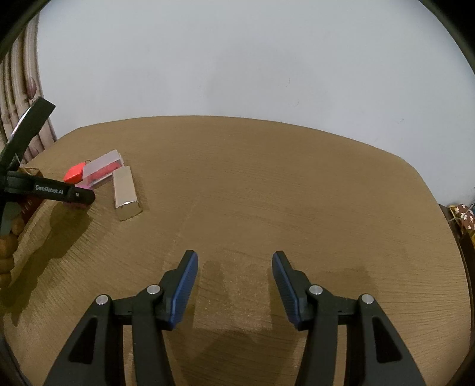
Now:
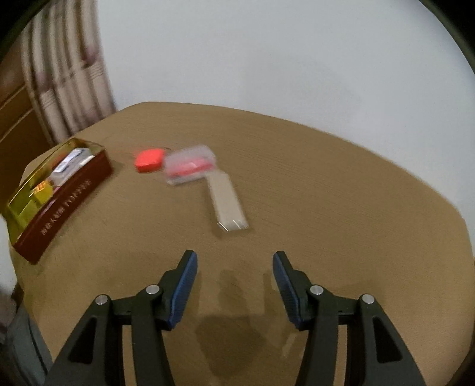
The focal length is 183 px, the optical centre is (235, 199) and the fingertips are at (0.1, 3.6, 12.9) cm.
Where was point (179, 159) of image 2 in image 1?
[93, 166]
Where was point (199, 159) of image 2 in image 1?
[110, 161]
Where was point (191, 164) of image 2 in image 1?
[103, 167]
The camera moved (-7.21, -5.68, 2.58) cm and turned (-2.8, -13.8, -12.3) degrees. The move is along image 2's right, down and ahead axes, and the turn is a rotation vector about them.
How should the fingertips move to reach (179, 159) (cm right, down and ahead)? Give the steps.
Match in image 1: (93, 166)
Lens distortion: too large to triangulate
Estimated depth ~ 24.3 cm
Right of the camera ~ -7.9 cm
Down from the camera ~ -5.5 cm
From the fingertips = (right, down, depth) - fingertips = (-7.9, -5.5, 24.3) - (0.1, 3.6, 12.9) = (-8.0, -9.1, 11.4) cm
Would closing now pinch that exact spot? no
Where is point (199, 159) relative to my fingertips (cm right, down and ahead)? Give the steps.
Match in image 1: (110, 161)
Lens distortion: too large to triangulate
Estimated depth ~ 24.3 cm
Right of the camera ~ -5.0 cm
Down from the camera ~ -5.5 cm
From the fingertips = (right, down, depth) - fingertips = (-5.0, -5.5, 24.3) - (0.1, 3.6, 12.9) = (-5.1, -9.1, 11.4) cm
Would closing now pinch that exact spot? no
